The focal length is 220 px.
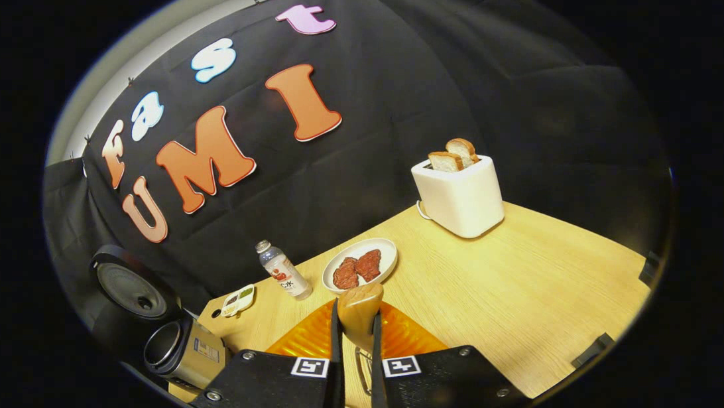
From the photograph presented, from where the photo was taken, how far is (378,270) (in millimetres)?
445

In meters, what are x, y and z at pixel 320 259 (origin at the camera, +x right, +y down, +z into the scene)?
(-0.133, 0.202, 0.657)

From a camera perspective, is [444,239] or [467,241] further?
[444,239]

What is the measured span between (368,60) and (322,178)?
50.6 cm

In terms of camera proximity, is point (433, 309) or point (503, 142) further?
point (503, 142)

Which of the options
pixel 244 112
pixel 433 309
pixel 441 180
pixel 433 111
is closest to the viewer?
pixel 433 309

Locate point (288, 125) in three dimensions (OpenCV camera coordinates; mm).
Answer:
(-234, -285, 609)

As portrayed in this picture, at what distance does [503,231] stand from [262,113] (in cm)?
75.5

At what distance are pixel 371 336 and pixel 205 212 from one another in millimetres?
763

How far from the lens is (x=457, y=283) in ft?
1.011

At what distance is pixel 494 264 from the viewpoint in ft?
0.978

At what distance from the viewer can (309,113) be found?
2.000ft

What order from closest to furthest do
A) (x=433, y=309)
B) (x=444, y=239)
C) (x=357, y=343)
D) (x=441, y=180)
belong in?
(x=357, y=343), (x=433, y=309), (x=441, y=180), (x=444, y=239)

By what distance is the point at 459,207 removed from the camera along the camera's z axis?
364 mm

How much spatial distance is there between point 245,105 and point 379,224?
0.646 m

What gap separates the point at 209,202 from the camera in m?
0.613

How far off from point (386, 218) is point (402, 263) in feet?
1.059

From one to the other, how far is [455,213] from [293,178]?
50.3 centimetres

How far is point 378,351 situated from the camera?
7.4 centimetres

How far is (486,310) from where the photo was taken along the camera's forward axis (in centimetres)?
22.4

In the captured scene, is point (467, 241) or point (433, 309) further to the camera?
point (467, 241)

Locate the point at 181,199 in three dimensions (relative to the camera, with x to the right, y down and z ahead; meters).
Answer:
(-0.664, -0.022, 0.574)

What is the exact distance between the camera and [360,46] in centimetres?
55.4
